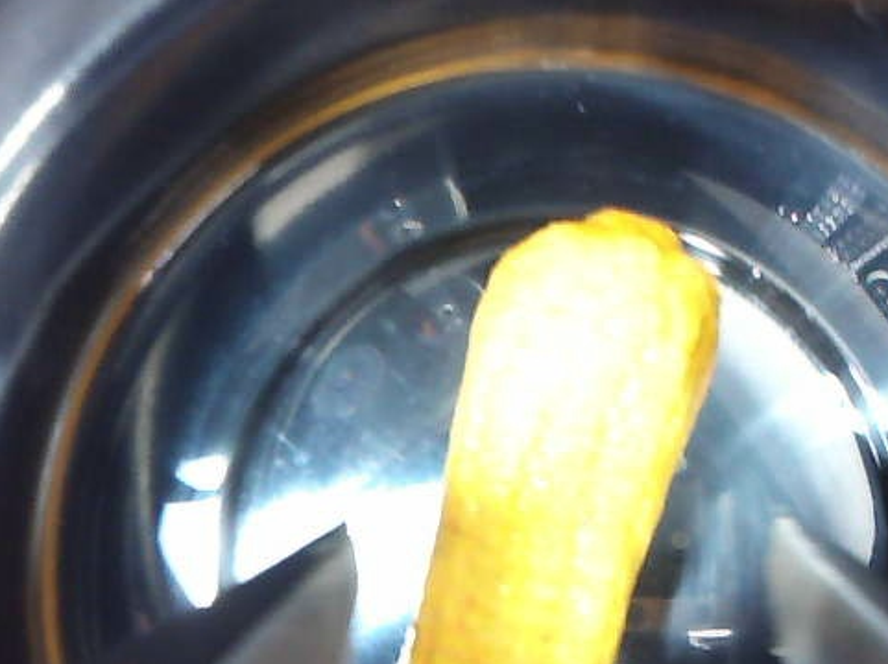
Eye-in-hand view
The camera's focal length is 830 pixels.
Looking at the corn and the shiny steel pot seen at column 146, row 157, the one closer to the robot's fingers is the corn.
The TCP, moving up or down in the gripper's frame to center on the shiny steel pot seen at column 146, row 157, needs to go 57 mm up.
